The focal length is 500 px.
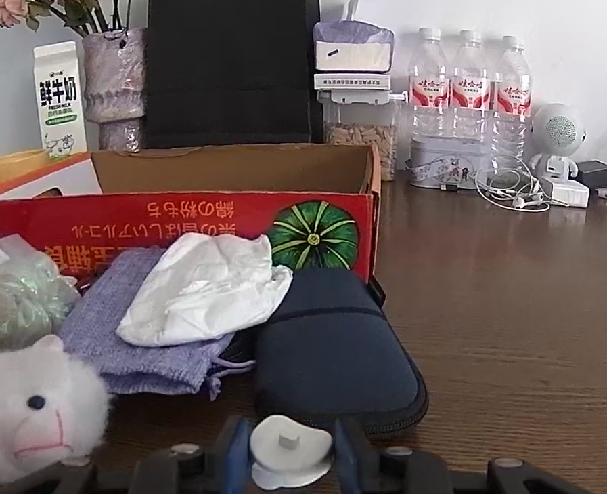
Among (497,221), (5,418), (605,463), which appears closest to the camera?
(5,418)

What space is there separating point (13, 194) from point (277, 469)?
398mm

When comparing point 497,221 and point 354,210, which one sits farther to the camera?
point 497,221

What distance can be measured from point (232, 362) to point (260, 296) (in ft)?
0.115

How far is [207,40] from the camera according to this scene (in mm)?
683

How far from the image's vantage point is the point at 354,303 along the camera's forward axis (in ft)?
0.829

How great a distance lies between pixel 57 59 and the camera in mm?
677

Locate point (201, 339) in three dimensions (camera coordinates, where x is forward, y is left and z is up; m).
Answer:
(0.221, 0.046, -0.041)

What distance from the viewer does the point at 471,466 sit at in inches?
7.05

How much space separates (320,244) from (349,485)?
0.719ft

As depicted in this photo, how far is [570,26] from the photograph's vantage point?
65.6 centimetres

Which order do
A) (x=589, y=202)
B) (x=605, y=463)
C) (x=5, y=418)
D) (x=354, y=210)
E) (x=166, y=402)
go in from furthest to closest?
(x=589, y=202), (x=354, y=210), (x=166, y=402), (x=605, y=463), (x=5, y=418)

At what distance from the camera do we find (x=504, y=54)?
2.216 ft

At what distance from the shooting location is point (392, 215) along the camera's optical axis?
0.527 m

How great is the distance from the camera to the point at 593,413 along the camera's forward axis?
20.5cm

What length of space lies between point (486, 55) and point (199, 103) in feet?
1.411

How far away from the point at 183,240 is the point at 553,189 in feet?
1.617

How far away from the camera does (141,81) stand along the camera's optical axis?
0.727m

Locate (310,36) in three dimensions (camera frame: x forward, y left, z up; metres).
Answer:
(0.649, -0.010, 0.289)

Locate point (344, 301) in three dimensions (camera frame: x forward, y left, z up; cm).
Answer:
(25.4, -2.1, -2.8)

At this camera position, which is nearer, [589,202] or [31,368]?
[31,368]

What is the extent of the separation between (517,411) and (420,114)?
1.862 ft

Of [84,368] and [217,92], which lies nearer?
[84,368]
